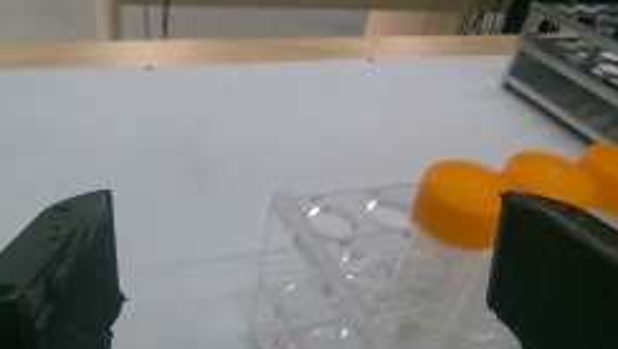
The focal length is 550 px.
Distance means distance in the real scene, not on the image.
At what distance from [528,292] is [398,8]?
1851 millimetres

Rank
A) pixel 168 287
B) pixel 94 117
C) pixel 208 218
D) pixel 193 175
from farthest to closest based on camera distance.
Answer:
pixel 94 117
pixel 193 175
pixel 208 218
pixel 168 287

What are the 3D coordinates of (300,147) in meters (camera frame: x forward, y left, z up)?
(0.366, 0.007, 0.017)

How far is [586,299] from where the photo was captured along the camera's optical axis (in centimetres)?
8.0

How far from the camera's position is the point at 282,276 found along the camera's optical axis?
0.709 ft

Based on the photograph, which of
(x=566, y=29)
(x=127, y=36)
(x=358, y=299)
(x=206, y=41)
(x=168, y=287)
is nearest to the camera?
(x=358, y=299)

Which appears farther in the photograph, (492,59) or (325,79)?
(492,59)

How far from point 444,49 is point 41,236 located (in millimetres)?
594

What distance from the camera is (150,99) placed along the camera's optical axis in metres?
0.384

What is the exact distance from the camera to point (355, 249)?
18.1 cm

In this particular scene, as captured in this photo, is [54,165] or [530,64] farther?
[530,64]

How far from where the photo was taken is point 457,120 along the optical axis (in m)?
0.440

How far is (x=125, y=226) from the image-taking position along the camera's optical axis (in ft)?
0.886

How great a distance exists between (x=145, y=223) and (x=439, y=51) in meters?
0.434

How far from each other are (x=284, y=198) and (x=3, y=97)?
258mm

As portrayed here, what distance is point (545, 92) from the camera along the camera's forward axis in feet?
1.536

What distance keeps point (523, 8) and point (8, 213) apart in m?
1.589

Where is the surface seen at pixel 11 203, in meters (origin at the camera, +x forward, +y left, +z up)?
(0.267, 0.153, -0.015)

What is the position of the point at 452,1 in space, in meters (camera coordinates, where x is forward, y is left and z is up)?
(1.888, -0.454, 0.557)

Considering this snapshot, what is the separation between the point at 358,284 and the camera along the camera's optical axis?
166 mm

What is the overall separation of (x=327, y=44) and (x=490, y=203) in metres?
0.486

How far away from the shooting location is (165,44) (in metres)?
0.518

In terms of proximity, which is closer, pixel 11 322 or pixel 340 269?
pixel 11 322
